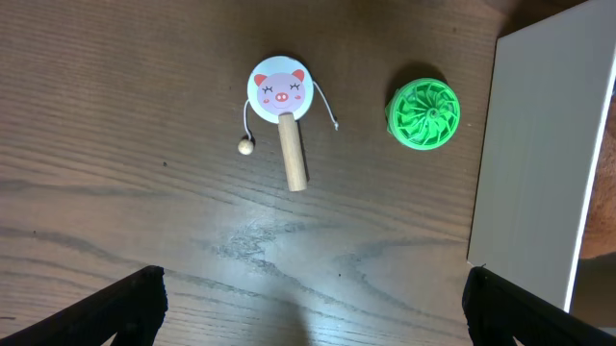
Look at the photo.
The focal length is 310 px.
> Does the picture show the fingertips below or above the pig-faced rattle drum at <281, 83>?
below
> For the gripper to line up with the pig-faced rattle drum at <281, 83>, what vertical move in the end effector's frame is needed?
30 mm up
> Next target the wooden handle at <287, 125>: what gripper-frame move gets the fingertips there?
17 mm to the left / 1 mm up / 156 mm forward
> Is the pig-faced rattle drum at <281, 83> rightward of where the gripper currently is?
no
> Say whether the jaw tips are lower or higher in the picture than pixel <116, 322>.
higher
